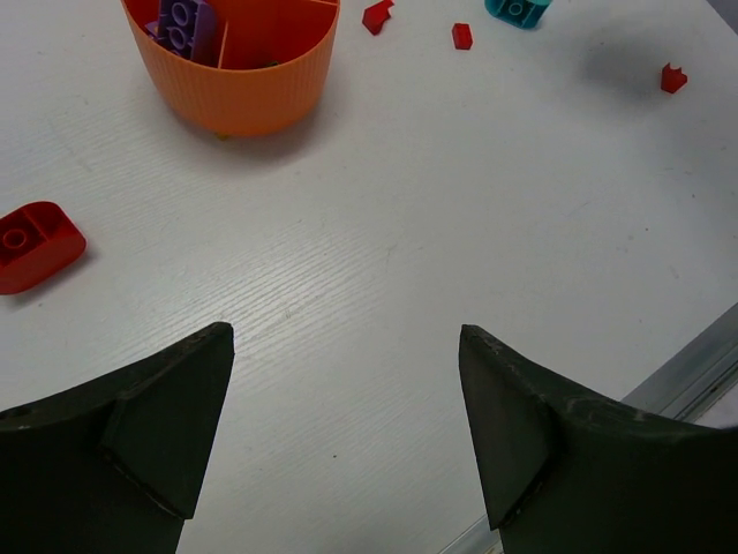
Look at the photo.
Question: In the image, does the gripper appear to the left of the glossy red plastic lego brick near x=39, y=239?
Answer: No.

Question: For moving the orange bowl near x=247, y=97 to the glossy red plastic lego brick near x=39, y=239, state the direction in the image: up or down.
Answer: Down.

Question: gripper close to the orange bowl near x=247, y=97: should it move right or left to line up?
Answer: Left.

